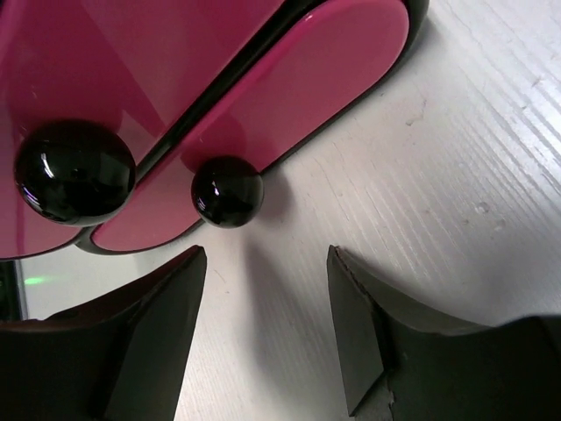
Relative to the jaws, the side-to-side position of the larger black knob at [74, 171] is 4.8 cm left.
